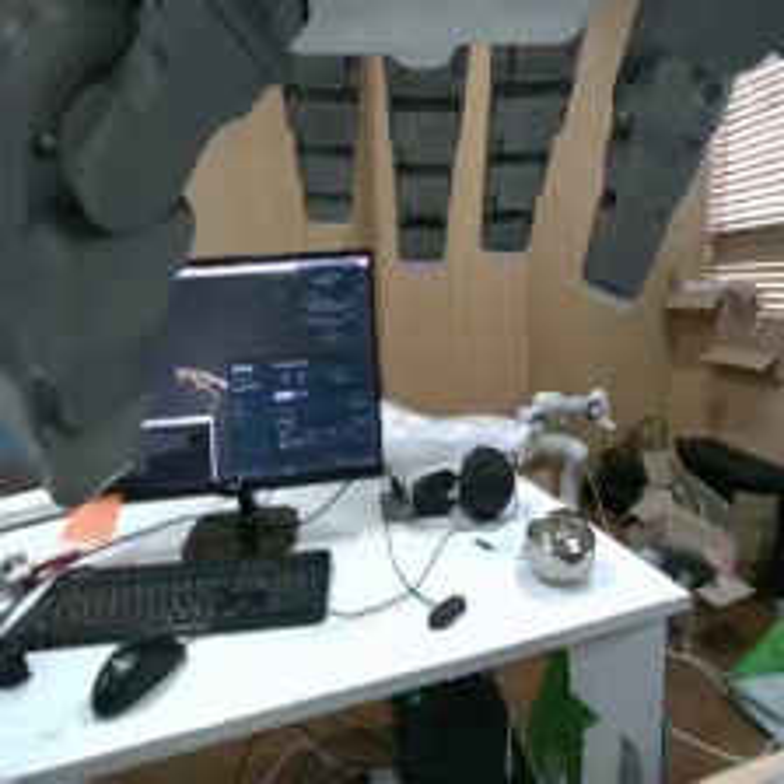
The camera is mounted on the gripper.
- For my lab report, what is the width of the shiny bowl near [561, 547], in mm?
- 108 millimetres
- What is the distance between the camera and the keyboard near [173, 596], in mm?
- 725 millimetres
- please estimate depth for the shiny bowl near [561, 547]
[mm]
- 752 millimetres
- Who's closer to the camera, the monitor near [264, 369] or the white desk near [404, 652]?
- the white desk
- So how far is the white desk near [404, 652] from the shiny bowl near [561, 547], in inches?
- 11.5 inches
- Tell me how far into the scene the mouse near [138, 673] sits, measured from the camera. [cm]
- 56.2 centimetres
